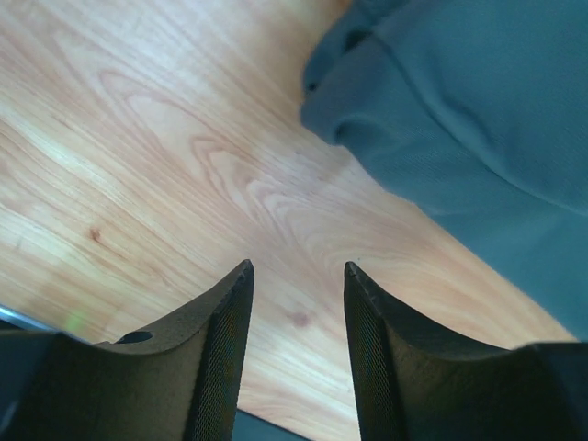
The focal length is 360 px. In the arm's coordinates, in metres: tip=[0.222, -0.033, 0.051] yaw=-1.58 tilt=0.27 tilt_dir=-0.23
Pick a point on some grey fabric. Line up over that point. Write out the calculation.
Grey fabric: at (456, 98)
Spot straight below the gripper: (293, 214)
Error right in the picture ≈ 0.063 m
Error up in the picture ≈ 0.063 m
Picture right, in the arm's axes = (cos(yaw), sin(yaw)) = (cos(-1.58), sin(-1.58)) = (-0.009, -1.000)
Picture up, in the arm's axes = (-sin(yaw), cos(yaw)) = (1.000, -0.009)
Move = error right × picture right + error up × picture up = 0.063 × (-0.009, -1.000) + 0.063 × (1.000, -0.009) = (0.062, -0.064) m
Goal = tip + move = (0.222, -0.033) + (0.062, -0.064) = (0.284, -0.097) m
Distance to move = √(0.062² + (-0.064)²) = 0.089 m
Lined up before the move (within 0.02 m)? 0.089 ≥ 0.02, so no
